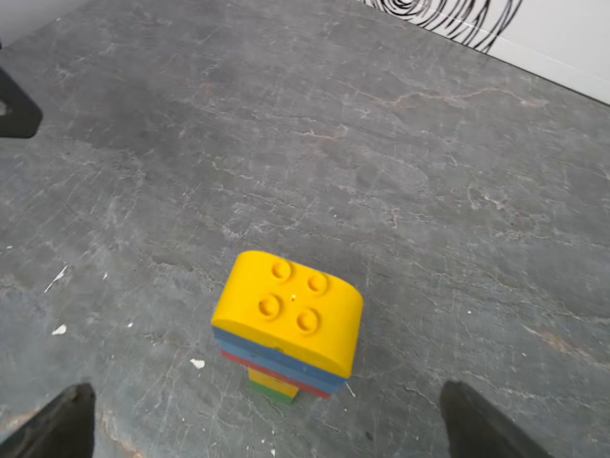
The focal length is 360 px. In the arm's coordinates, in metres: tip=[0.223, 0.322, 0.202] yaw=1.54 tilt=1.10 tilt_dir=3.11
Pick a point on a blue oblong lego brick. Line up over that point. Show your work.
Blue oblong lego brick: pixel (293, 373)
Where the gripper would land: (267, 451)
Gap right in the image ~ 0.011 m
Gap up in the image ~ 0.023 m
Image right, in the arm's axes = (cos(yaw), sin(yaw)) = (cos(1.54), sin(1.54)) = (0.031, 1.000)
Image up, in the arm's axes = (-sin(yaw), cos(yaw)) = (-1.000, 0.031)
Move = gap right * image right + gap up * image up = 0.011 * (0.031, 1.000) + 0.023 * (-1.000, 0.031) = (-0.023, 0.012) m
New position = tip + move = (0.223, 0.322) + (-0.023, 0.012) = (0.200, 0.334) m
Distance to move = sqrt((-0.023)**2 + 0.012**2) = 0.026 m
Lined up already (within 0.02 m)? 0.026 >= 0.02, so no
